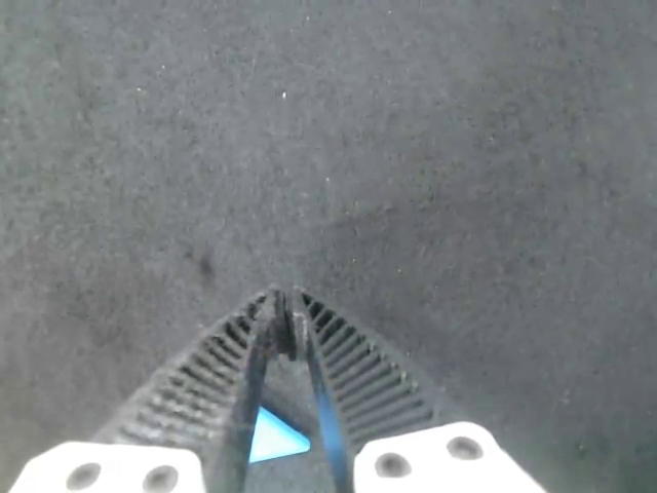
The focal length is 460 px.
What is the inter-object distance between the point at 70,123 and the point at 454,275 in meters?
0.14

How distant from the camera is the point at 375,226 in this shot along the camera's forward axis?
0.501 feet

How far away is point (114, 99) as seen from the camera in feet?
0.51

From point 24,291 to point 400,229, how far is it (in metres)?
0.13

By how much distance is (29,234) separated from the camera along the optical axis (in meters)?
0.16

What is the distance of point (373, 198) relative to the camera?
15.3 cm

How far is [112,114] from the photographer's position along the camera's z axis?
15.6cm

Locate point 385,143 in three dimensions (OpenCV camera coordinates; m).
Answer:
(0.021, -0.032, 0.153)

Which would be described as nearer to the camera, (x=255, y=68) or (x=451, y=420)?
(x=451, y=420)

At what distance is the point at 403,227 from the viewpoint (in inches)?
6.00

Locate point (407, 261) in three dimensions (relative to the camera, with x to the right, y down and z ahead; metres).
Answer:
(0.028, 0.007, 0.152)

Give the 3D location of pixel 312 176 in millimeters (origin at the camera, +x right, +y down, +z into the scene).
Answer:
(-3, -21, 154)

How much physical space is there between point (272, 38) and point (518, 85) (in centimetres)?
8.3

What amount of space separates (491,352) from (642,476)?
63 millimetres

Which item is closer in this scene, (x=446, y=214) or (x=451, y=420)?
(x=451, y=420)

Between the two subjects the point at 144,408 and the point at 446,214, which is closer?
the point at 144,408

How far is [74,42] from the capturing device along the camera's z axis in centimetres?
15.8

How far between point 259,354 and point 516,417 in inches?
3.67

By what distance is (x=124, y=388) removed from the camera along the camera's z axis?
0.15 m

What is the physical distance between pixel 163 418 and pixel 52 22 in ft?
0.47

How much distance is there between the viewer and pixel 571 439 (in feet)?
0.49
